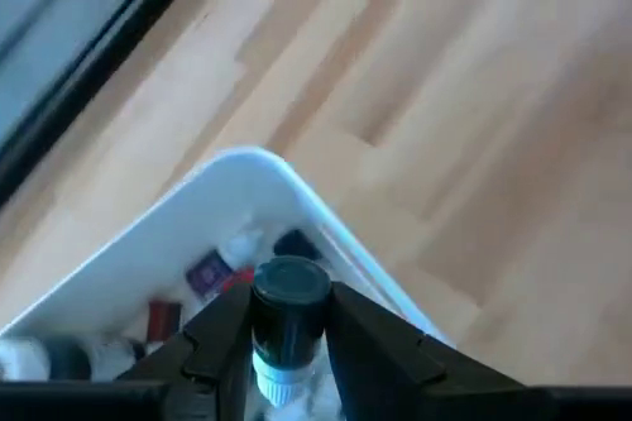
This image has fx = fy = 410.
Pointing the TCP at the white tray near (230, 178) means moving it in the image up.
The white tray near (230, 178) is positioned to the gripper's left.
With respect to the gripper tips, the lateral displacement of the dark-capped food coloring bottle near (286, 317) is 0.4 centimetres to the left.
